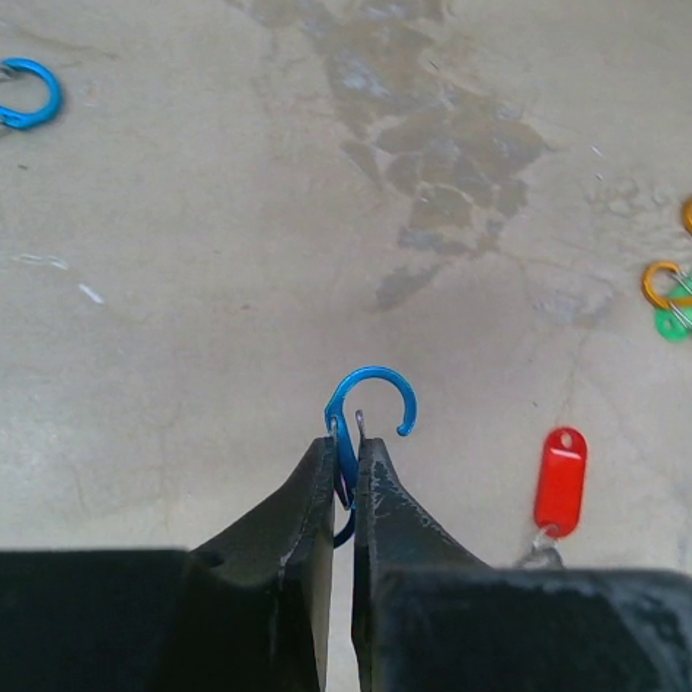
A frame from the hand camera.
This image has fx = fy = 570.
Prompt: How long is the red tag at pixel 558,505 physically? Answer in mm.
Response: About 49 mm

